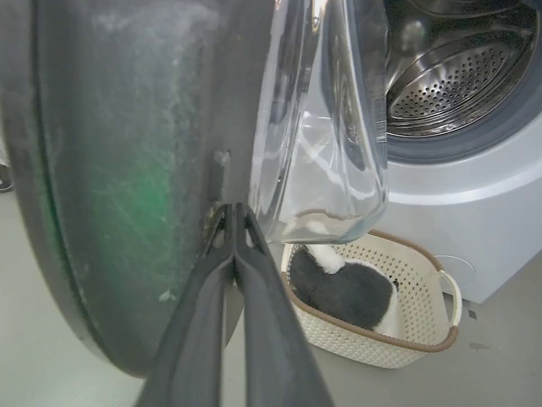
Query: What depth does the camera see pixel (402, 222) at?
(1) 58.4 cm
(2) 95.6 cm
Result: (1) 58.4 cm
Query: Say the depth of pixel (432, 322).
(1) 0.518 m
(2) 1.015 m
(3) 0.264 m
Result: (1) 0.518 m
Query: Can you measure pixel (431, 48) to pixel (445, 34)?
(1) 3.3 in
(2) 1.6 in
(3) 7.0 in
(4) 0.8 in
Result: (2) 1.6 in
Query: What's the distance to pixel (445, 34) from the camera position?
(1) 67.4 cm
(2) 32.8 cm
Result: (1) 67.4 cm
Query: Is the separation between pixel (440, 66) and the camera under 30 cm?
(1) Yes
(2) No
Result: (2) No
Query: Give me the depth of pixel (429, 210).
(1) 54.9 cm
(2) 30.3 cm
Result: (1) 54.9 cm
